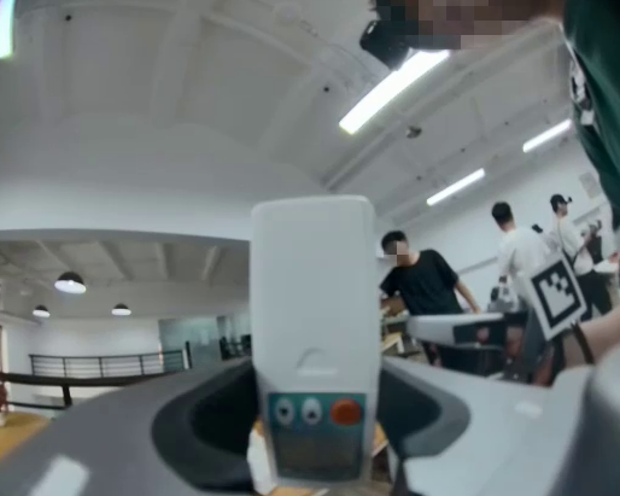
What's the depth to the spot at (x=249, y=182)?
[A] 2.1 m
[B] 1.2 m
A
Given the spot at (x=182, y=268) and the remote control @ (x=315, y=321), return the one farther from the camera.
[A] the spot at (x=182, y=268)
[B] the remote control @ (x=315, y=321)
A
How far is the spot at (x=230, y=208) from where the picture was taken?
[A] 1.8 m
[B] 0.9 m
A
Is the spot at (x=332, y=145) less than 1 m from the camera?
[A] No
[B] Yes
A
